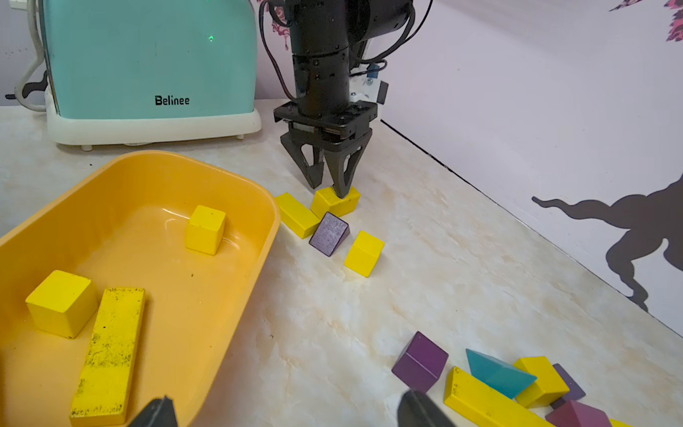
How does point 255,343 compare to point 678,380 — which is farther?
point 678,380

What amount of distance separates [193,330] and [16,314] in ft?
0.402

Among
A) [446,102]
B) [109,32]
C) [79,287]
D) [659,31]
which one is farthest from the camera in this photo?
[446,102]

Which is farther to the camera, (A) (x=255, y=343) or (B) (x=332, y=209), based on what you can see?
(B) (x=332, y=209)

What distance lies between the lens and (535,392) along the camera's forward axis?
0.310 meters

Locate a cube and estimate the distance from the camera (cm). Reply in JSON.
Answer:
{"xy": [205, 230], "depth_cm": 30.0}

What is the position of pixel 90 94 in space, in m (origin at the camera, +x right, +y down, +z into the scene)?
(-0.284, -0.126, 0.343)

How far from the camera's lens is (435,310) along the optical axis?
1.228 feet

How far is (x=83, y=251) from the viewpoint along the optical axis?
25.9 centimetres

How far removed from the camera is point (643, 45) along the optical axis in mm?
513

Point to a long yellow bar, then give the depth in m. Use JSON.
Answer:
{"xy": [507, 421], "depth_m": 0.287}

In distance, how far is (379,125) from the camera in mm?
725

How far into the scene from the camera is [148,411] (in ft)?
0.253

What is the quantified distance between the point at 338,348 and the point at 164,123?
32.8 cm

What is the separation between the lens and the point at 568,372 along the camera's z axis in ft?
1.229

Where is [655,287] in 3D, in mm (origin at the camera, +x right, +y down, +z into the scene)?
(422, 97, 539)

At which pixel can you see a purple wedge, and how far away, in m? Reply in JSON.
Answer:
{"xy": [328, 235], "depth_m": 0.381}

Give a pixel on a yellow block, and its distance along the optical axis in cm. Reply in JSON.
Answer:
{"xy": [336, 202], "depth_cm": 41.0}

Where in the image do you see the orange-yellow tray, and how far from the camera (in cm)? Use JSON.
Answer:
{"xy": [19, 259], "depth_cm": 19.8}

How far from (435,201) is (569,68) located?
262 mm

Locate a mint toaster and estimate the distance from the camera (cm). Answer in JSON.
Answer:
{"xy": [153, 41], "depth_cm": 36.1}

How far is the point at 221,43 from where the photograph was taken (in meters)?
0.414

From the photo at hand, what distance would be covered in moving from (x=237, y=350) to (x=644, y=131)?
1.922ft
